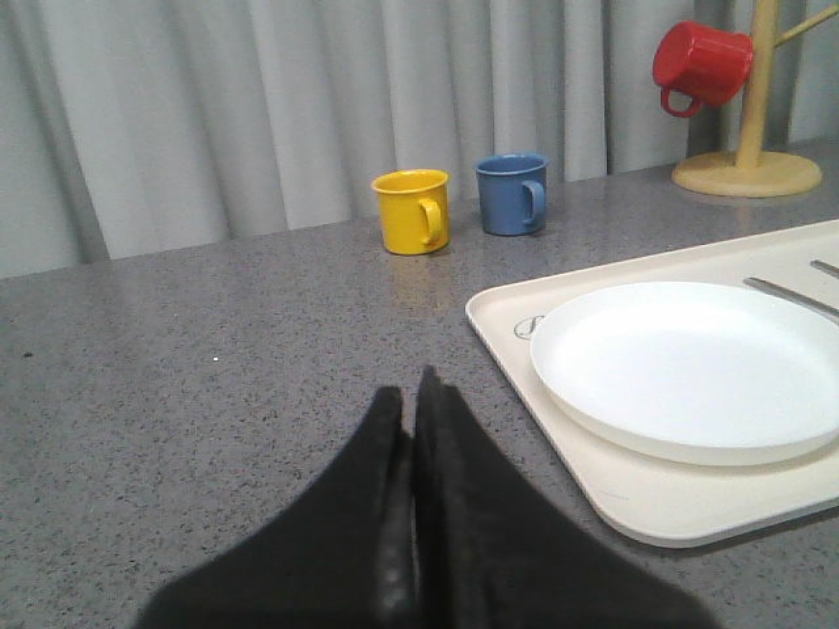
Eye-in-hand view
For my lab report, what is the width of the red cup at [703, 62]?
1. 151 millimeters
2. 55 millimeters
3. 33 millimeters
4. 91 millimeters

4

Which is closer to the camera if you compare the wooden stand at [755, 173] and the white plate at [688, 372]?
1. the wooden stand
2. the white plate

2

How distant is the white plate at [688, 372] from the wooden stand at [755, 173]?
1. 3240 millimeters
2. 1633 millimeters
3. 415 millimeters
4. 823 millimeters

3

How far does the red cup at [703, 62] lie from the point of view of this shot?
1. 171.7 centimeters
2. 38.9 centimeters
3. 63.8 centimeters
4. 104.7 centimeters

3

